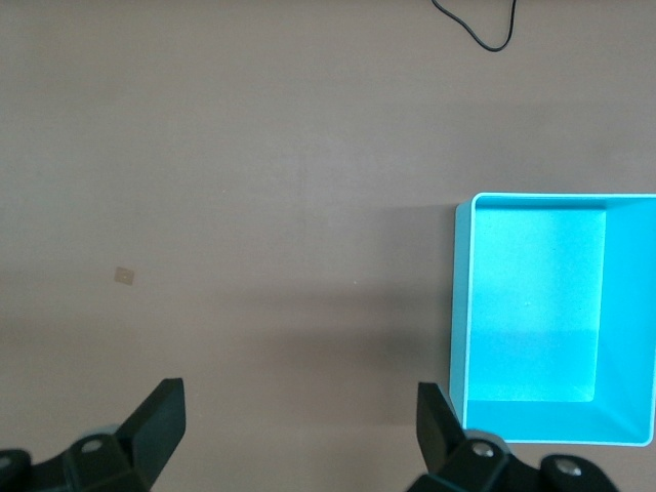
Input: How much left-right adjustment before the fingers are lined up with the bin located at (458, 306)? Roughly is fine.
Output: Laterally, the bin located at (458, 306) lies away from the gripper tips by 19 centimetres to the right.
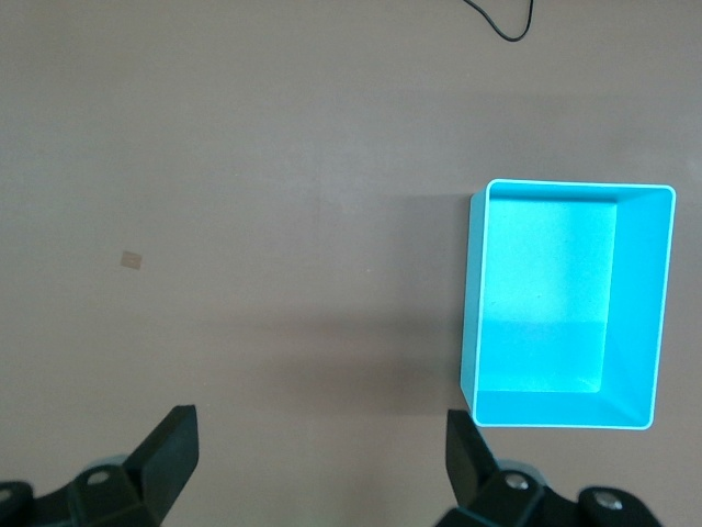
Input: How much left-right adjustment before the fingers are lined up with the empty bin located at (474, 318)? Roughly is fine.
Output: Laterally, the empty bin located at (474, 318) lies away from the gripper tips by 18 centimetres to the right.
